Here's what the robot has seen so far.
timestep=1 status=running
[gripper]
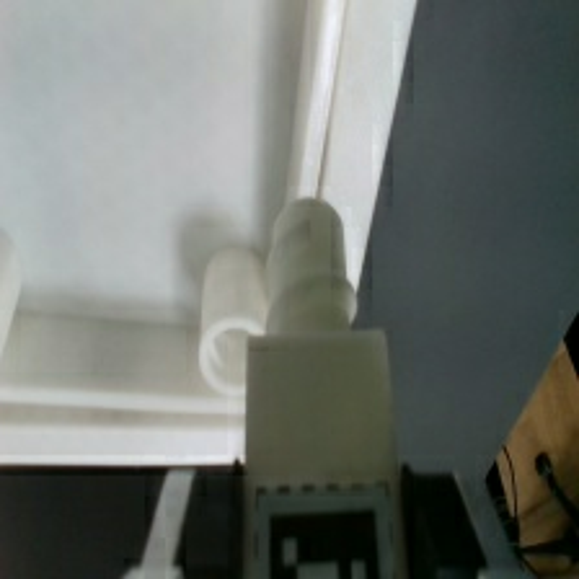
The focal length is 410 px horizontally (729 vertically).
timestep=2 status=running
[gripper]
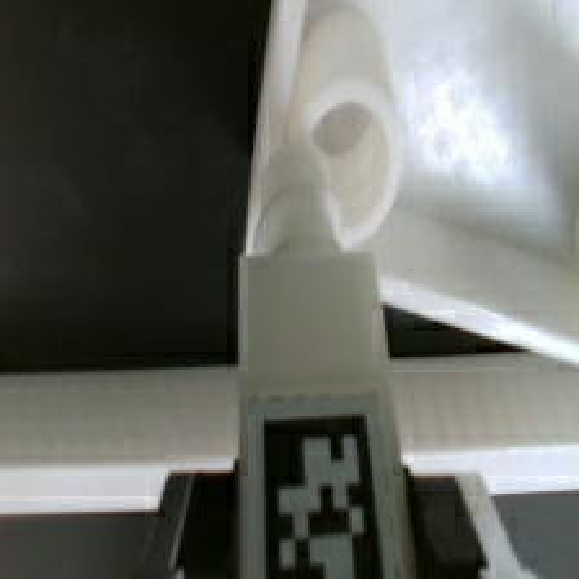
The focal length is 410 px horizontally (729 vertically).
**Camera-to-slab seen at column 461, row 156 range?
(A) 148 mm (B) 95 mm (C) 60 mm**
A

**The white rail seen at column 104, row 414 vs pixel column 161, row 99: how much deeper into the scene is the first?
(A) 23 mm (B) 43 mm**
B

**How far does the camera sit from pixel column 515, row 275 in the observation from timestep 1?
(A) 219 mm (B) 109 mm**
A

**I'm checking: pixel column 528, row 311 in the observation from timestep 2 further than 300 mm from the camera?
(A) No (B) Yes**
A

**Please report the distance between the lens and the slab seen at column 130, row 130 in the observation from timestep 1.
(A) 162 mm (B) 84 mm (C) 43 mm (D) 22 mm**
A

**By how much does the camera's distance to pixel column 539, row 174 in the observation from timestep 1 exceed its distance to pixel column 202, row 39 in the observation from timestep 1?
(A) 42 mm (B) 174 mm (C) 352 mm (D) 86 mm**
A

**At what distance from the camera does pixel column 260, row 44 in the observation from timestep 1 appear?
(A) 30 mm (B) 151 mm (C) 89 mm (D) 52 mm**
B

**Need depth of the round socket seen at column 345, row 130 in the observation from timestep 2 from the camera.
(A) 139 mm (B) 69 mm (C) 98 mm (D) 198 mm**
A

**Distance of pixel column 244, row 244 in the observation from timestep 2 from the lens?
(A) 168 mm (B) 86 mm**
A

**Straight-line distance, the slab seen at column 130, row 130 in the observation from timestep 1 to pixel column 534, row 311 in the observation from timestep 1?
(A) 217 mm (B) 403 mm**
A

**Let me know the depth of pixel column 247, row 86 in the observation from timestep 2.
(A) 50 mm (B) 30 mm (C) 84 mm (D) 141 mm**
D

